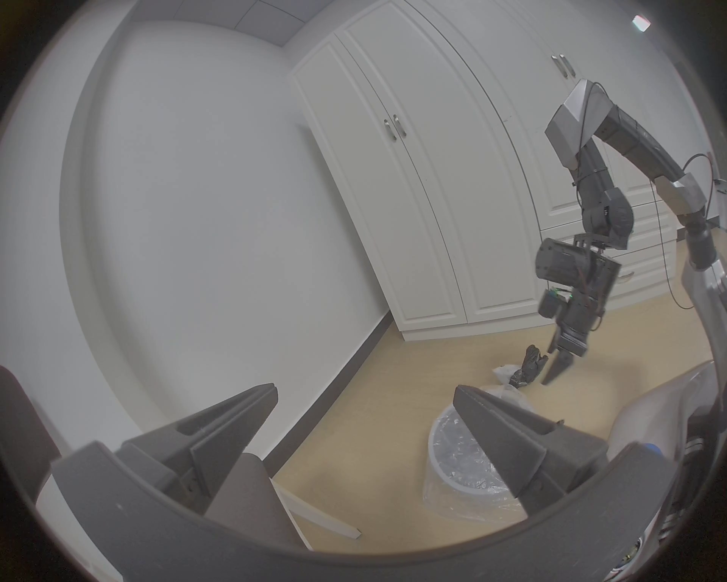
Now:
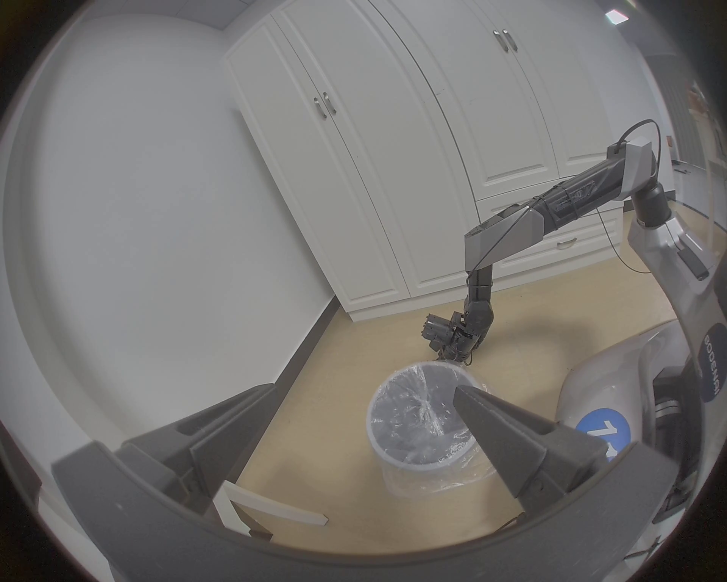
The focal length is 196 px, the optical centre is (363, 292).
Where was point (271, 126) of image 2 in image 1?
[341, 145]
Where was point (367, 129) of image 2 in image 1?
[436, 154]
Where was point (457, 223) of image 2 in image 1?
[521, 252]
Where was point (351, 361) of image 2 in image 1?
[402, 381]
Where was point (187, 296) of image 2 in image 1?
[253, 299]
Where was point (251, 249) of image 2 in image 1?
[315, 261]
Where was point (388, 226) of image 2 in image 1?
[452, 250]
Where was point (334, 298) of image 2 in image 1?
[387, 316]
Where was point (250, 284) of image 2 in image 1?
[312, 294]
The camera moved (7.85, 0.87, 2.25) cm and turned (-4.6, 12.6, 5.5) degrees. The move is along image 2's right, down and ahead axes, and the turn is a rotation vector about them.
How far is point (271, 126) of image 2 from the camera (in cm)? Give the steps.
Match in image 1: (341, 145)
Lens distortion: too large to triangulate
Estimated depth: about 68.9 cm
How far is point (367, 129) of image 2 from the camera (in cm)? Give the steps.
Match in image 1: (436, 154)
Lens distortion: too large to triangulate
Estimated depth: about 63.6 cm
